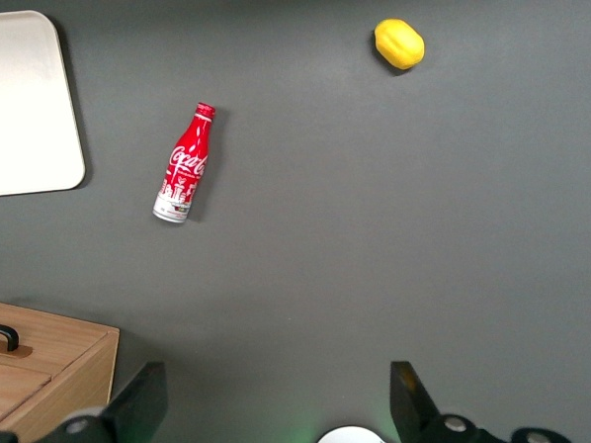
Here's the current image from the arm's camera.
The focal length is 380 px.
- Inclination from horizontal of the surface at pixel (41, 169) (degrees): 1
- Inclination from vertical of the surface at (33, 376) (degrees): 2
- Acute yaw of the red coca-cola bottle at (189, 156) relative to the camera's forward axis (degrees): 24
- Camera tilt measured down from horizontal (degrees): 81
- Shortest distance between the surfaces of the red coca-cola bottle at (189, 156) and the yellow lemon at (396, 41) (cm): 25.5
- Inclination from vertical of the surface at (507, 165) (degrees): 90
